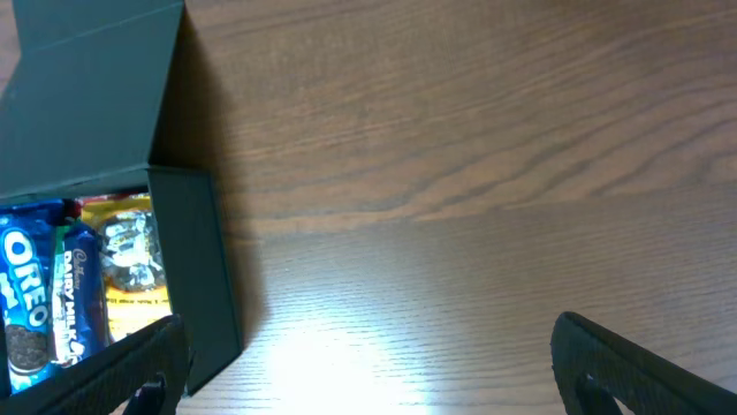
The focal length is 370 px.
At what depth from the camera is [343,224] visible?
33.5 centimetres

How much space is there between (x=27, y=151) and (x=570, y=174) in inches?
18.06

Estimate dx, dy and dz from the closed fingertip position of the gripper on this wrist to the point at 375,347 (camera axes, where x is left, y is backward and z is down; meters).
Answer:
(-0.010, -0.239, 0.092)

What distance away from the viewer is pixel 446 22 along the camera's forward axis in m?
0.311

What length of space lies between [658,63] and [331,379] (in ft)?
1.231

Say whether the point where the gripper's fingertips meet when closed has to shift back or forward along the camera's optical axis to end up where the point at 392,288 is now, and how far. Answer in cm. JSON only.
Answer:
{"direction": "forward", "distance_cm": 23.4}

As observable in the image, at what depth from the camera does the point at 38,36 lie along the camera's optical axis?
15.39 inches

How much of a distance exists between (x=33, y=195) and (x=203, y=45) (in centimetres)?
19.4

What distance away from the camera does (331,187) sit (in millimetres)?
337

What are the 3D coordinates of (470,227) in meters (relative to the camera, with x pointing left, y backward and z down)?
(-0.089, -0.314, 0.019)

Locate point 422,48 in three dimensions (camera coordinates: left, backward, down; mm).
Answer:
(-49, -316, -133)

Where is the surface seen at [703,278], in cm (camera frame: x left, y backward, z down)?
(-25.7, -28.2, 5.6)

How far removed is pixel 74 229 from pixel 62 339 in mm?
93

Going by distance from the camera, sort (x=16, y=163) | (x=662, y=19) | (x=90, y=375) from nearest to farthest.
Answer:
(x=90, y=375), (x=662, y=19), (x=16, y=163)

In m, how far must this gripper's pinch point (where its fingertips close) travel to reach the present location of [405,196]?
0.236

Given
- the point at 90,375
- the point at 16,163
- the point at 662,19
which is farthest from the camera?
the point at 16,163

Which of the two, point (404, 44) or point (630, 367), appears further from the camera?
point (404, 44)

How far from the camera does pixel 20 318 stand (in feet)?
1.045

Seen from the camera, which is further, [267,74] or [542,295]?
[267,74]

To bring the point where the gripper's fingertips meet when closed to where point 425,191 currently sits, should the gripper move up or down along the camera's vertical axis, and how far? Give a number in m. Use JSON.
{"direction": "up", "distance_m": 0.046}

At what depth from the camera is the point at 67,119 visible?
325mm

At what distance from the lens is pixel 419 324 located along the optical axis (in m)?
0.326

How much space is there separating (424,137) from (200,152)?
8.39 inches

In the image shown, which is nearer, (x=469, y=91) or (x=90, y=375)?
(x=90, y=375)

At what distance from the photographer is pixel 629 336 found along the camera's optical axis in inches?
11.56

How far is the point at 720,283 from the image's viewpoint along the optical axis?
0.279 metres

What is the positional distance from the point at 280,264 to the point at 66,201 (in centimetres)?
21.2
